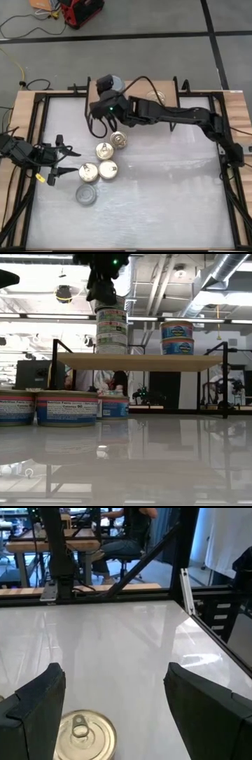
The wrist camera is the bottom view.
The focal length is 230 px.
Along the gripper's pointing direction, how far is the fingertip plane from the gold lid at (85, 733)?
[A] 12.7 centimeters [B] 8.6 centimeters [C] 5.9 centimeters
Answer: A
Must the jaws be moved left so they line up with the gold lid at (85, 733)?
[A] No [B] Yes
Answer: B
